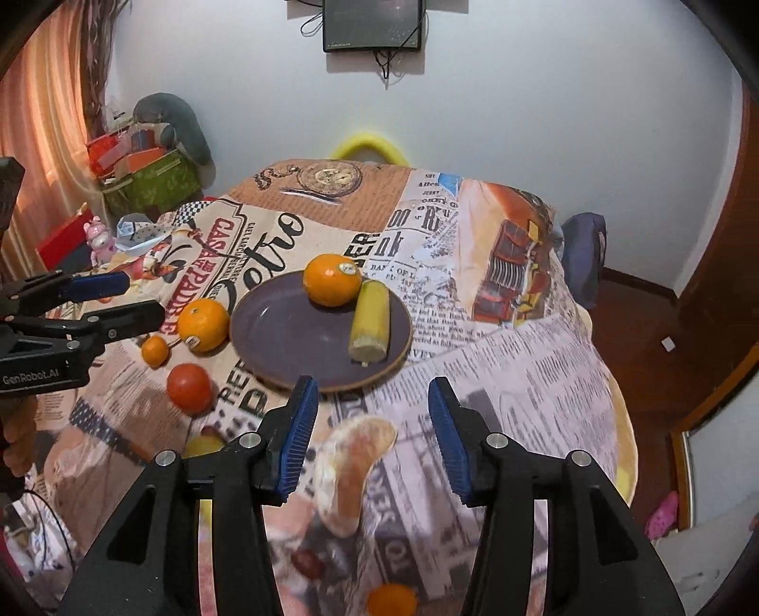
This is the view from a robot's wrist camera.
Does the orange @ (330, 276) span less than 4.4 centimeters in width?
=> nope
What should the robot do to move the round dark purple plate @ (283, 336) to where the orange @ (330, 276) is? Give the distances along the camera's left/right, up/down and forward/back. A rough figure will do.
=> right by 5 centimeters; up by 7 centimeters; forward by 2 centimeters
